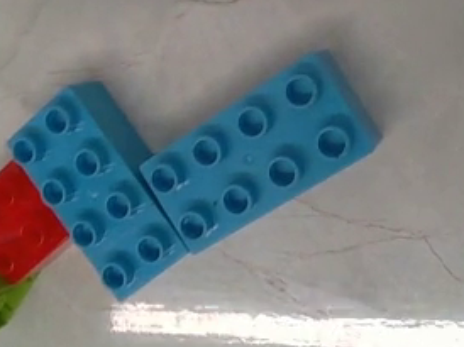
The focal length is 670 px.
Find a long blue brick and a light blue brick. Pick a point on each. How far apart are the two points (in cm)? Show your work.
Long blue brick: at (82, 153), depth ≈ 20.1 cm
Light blue brick: at (297, 131), depth ≈ 18.2 cm
Gap across the image ≈ 6.3 cm
Depth gap = 20.1 - 18.2 = 1.9 cm
Straight-line distance = sqrt(gap across the image^2 + depth gap^2) = sqrt(6.3^2 + 1.9^2) = 6.6 cm
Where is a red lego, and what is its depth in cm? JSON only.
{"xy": [17, 229], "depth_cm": 21.8}
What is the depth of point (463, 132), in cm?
18.6
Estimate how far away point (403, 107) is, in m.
0.190
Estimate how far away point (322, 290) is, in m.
0.207
